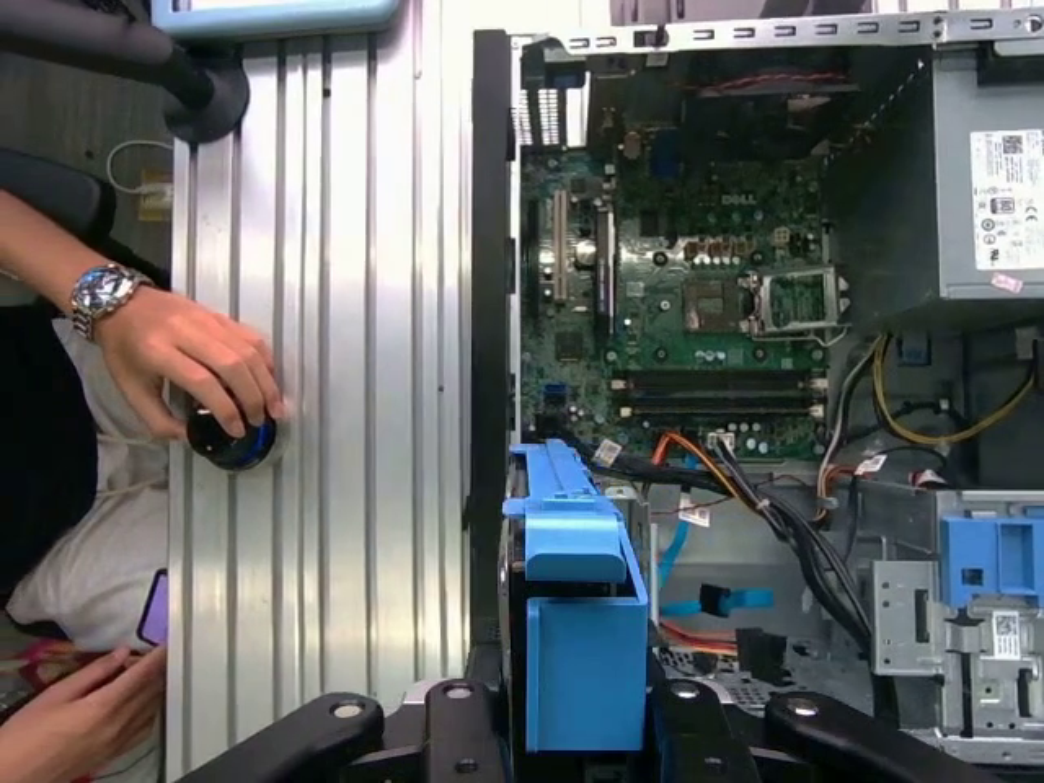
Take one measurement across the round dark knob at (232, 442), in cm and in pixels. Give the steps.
True span: about 6.3 cm
Edge pixels: (188, 435), (273, 449)
Apparent span = sqrt((273 - 188)^2 + (449 - 435)^2) = 86 px
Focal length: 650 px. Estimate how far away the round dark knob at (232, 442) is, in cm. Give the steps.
Depth = focal length * true span / apparent span = 650 * 6.3 / 86 = 47.6 cm
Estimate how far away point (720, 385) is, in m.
0.490
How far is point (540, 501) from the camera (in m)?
0.127
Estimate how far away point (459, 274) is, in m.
0.538
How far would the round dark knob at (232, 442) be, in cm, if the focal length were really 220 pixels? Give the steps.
Depth = focal length * true span / apparent span = 220 * 6.3 / 86 = 16.1 cm
